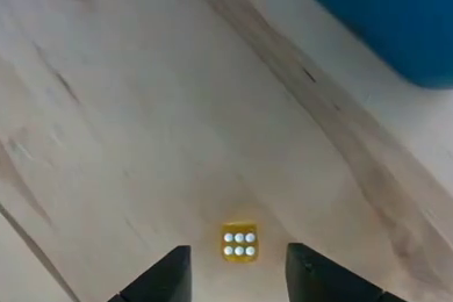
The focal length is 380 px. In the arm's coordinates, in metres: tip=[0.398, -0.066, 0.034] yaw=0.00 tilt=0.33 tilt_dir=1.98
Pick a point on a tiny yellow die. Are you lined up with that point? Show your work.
Tiny yellow die: at (239, 241)
Spot straight below the gripper: (251, 248)
Gap right in the picture ≈ -0.004 m
Gap up in the picture ≈ 0.003 m
Picture right, in the arm's axes = (cos(yaw), sin(yaw)) = (cos(0.00), sin(0.00)) = (1.000, 0.000)
Picture up, in the arm's axes = (-sin(yaw), cos(yaw)) = (0.000, 1.000)
Move = gap right * picture right + gap up * picture up = -0.004 * (1.000, 0.000) + 0.003 * (0.000, 1.000) = (-0.004, 0.003) m
Target = tip + move = (0.398, -0.066) + (-0.004, 0.003) = (0.394, -0.063) m
Length of the move = sqrt((-0.004)^2 + 0.003^2) = 0.005 m
Lined up (within 0.02 m)? 0.005 < 0.02, so yes
